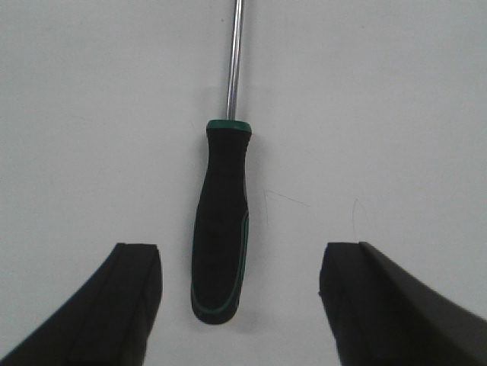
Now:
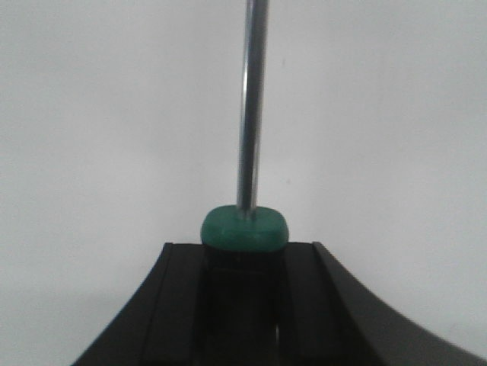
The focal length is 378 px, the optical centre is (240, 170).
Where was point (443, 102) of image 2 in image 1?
[328, 34]
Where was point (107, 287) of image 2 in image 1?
[90, 191]
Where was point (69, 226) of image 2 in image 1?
[60, 142]
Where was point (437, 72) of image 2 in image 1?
[322, 14]
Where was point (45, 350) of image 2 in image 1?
[36, 250]
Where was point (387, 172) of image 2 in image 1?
[295, 86]
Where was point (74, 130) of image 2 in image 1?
[66, 66]
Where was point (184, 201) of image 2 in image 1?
[149, 117]
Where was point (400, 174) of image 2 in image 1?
[304, 87]
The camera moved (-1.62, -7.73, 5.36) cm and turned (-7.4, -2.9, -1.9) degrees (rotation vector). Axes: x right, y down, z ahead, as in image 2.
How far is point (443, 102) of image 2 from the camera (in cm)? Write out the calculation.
Same point in image 1: (328, 34)
Lens distortion: small
With the camera's turn undone = (328, 34) rotated by (7.4, 2.9, 1.9) degrees = (360, -23)
Shift in y = -23 - 102 = -125 px
Pixels from centre = -23 - 170 = -193 px
Depth = (focal length * move down - pixels from centre * move ahead) / shift = (378 * (-7.73) - (-193) * 5.36) / (-125) = (-2921.94 - (-1034.48)) / (-125) = -1887.46 / (-125) = 15.1 cm
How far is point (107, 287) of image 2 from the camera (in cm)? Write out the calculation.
Same point in image 1: (90, 191)
Lens distortion: small
With the camera's turn undone = (90, 191) rotated by (7.4, 2.9, 1.9) degrees = (112, 138)
Shift in y = 138 - 287 = -149 px
Pixels from centre = 138 - 170 = -32 px
Depth = (focal length * move down - pixels from centre * move ahead) / shift = (378 * (-7.73) - (-32) * 5.36) / (-149) = (-2921.94 - (-171.52)) / (-149) = -2750.42 / (-149) = 18.5 cm
